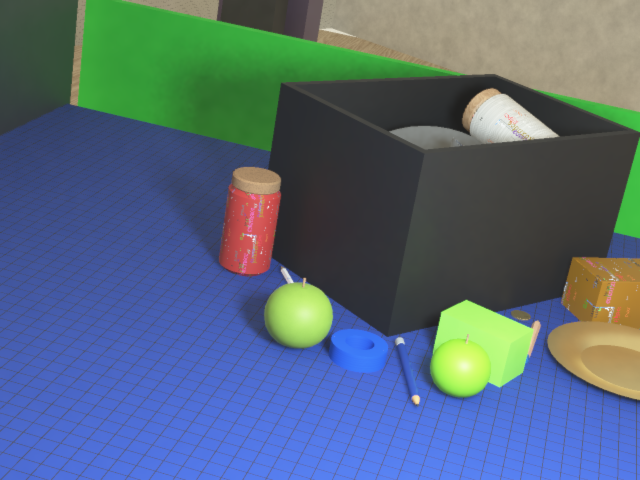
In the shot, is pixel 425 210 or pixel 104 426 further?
pixel 425 210

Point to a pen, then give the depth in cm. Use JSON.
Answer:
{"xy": [407, 371], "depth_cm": 120.1}

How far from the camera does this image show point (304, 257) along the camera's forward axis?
1392 millimetres

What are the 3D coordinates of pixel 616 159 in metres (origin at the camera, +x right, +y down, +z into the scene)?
(0.373, -0.101, 1.432)

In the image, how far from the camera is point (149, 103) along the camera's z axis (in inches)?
77.39

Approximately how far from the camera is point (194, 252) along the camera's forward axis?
142.3 centimetres

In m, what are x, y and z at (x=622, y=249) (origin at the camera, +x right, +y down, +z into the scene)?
(0.446, 0.014, 1.681)

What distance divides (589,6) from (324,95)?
3867 millimetres

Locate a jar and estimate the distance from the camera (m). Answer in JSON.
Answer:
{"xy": [250, 221], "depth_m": 1.347}

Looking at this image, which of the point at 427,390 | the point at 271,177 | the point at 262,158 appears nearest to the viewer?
the point at 427,390

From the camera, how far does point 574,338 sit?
134.1 cm

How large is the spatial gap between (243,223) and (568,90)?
404.5 cm

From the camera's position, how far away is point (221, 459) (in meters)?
1.012

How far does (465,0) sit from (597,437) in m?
4.505

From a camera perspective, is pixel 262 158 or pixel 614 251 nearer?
pixel 614 251

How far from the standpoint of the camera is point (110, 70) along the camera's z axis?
1964 millimetres

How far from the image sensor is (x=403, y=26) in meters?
5.708

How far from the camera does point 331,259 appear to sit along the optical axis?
4.434 feet

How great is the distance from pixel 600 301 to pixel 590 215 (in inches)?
4.82
